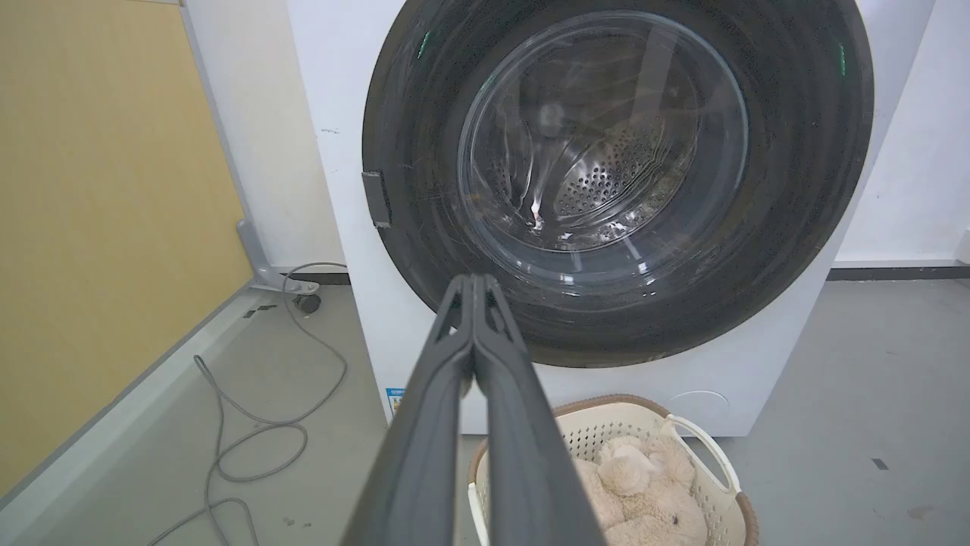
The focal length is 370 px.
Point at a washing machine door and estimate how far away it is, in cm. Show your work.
Location: (796, 189)
Edges: (365, 183), (855, 183)
Apparent size = 855 − 365 = 490 px
Physical size ≈ 48.4 cm
Distance from the camera = focal length × physical size ÷ apparent size = 370 × 48.4 ÷ 490 = 36.5 cm
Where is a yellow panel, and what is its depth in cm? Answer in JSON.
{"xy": [99, 213], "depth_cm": 64.2}
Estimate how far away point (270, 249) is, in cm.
107.5
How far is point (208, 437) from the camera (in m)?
0.690
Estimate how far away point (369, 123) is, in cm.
36.2
